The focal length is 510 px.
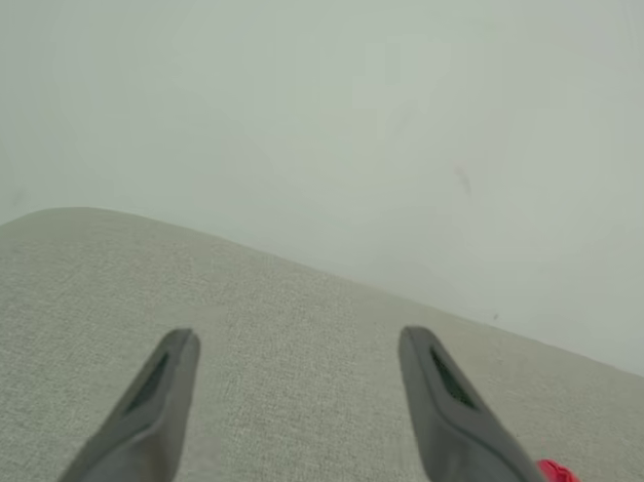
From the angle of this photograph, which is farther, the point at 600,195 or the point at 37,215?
the point at 600,195

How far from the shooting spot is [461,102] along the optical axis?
577mm

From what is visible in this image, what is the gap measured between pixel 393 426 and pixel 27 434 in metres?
0.180

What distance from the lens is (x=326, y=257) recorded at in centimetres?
67.1

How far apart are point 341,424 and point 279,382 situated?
42mm

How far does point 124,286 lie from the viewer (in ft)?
1.058

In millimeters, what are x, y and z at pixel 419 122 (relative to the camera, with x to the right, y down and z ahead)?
(111, -137, 593)

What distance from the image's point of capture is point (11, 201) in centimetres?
67.0

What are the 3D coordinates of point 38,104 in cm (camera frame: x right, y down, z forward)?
(-36.3, -17.6, 61.6)

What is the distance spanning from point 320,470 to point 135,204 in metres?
0.528

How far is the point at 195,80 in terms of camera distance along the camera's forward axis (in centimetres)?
60.1

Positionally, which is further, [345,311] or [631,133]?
[631,133]

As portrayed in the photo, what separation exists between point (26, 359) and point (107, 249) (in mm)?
132

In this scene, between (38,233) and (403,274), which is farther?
(403,274)

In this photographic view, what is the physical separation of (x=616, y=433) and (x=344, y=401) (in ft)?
0.588

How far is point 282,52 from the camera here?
584mm

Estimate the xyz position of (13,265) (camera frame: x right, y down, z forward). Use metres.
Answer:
(-0.208, 0.016, 0.319)

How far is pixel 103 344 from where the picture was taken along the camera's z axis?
0.878ft

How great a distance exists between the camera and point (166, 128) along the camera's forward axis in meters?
0.625

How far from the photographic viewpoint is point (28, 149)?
25.16 inches

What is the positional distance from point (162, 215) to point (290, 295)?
36.6 centimetres
